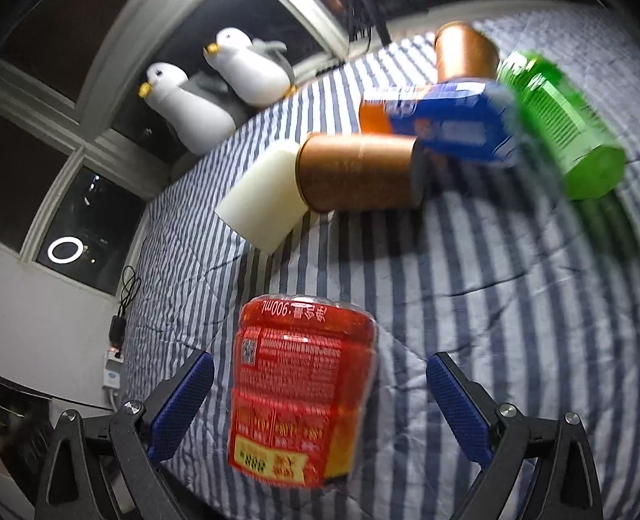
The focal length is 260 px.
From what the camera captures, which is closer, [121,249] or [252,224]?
[252,224]

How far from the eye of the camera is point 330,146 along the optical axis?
0.594 ft

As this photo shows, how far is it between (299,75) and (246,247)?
1.433 feet

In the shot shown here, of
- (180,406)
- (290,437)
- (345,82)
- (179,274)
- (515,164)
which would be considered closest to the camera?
(180,406)

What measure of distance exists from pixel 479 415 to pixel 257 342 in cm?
10.1

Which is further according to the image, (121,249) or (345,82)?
(121,249)

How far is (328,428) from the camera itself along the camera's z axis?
0.343 feet

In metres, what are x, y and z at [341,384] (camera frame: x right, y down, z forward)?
(0.010, 0.058, 0.114)

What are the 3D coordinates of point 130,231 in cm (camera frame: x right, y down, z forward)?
(-65.2, -10.9, 73.5)

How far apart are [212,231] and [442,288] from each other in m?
0.338

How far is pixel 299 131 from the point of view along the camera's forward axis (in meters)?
0.356

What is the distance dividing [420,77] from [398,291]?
0.277m

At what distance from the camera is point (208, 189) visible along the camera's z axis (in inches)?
18.58

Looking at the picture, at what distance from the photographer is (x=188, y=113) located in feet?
1.521

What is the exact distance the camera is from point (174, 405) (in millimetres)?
72

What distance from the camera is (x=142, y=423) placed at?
57mm

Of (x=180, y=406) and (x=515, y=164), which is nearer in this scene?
(x=180, y=406)

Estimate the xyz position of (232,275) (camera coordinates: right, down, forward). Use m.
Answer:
(-0.104, 0.017, 0.303)

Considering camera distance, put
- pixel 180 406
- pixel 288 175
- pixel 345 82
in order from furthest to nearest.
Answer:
1. pixel 345 82
2. pixel 288 175
3. pixel 180 406

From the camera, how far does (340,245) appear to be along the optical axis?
225 millimetres

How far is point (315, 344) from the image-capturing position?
4.57 inches

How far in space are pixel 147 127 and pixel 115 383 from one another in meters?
0.747

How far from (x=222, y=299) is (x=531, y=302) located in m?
0.302
